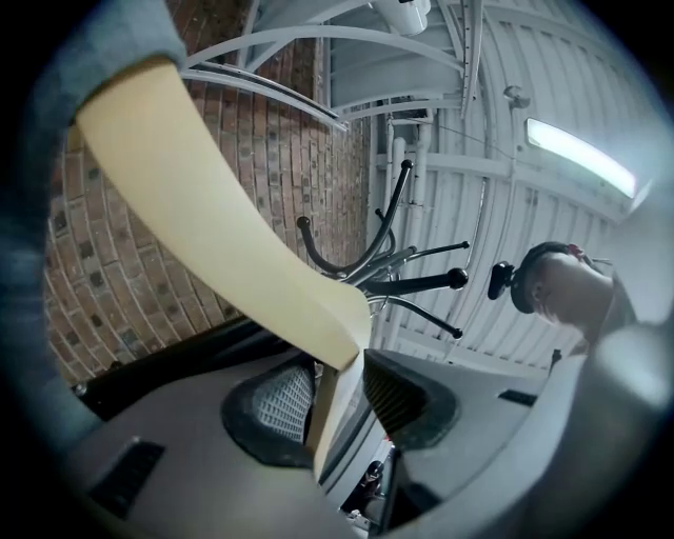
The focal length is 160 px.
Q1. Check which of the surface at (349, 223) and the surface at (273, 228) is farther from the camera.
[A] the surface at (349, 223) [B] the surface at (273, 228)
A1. [A] the surface at (349, 223)

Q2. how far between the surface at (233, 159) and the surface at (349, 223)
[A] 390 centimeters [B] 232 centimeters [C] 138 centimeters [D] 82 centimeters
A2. [D] 82 centimeters

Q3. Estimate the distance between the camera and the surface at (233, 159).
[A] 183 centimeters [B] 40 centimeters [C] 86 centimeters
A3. [B] 40 centimeters

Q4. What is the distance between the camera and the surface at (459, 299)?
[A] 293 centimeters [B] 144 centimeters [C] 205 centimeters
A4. [B] 144 centimeters

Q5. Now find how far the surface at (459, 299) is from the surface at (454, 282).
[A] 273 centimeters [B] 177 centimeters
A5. [B] 177 centimeters

